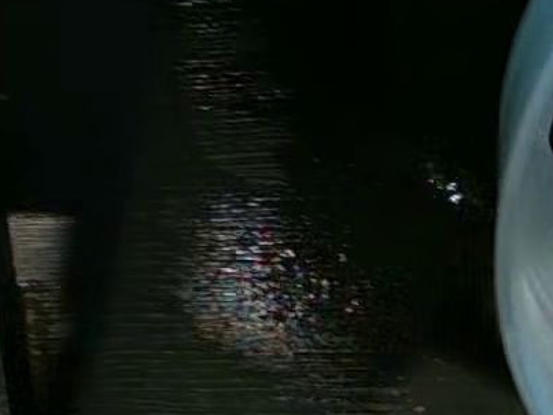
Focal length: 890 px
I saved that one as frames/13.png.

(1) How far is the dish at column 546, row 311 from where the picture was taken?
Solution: Estimated at 14.3 centimeters.
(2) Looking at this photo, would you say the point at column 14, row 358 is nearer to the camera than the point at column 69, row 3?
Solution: no
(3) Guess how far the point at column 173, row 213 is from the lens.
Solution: Estimated at 16.6 centimeters.
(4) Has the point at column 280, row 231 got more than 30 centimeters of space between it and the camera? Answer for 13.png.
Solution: no
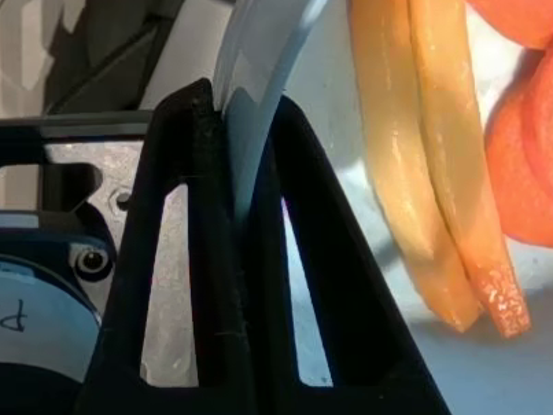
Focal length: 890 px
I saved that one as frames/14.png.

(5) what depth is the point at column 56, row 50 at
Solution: Estimated at 80.3 centimeters.
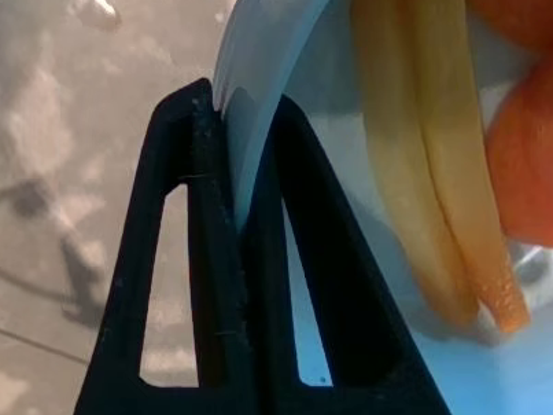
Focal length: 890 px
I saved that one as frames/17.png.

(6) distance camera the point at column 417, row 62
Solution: 13.5 centimeters.
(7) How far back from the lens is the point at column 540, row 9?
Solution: 14.6 centimeters, roughly.
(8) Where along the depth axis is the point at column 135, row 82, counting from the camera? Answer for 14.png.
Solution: The depth is 57.5 centimeters.
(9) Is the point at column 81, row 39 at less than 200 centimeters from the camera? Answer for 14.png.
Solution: yes
